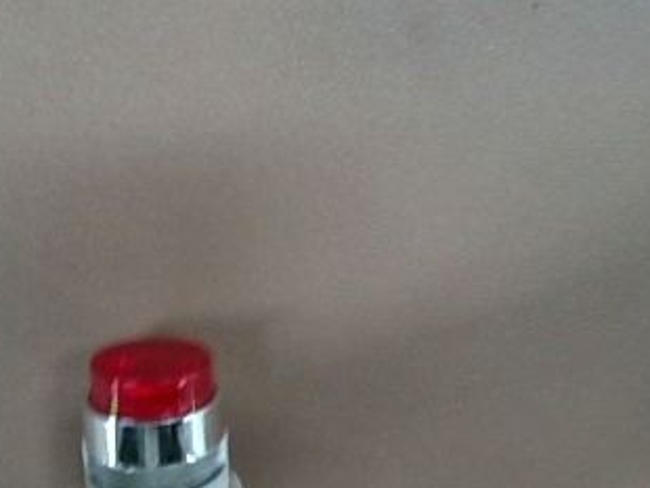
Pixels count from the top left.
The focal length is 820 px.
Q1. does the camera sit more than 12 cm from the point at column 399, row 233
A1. yes

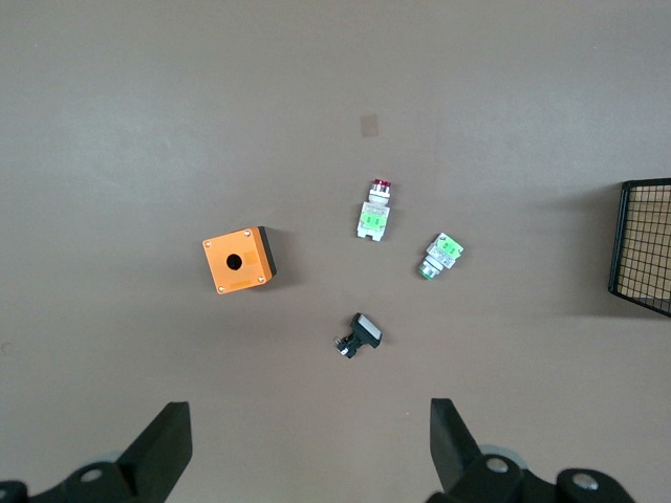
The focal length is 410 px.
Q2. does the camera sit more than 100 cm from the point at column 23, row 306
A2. no

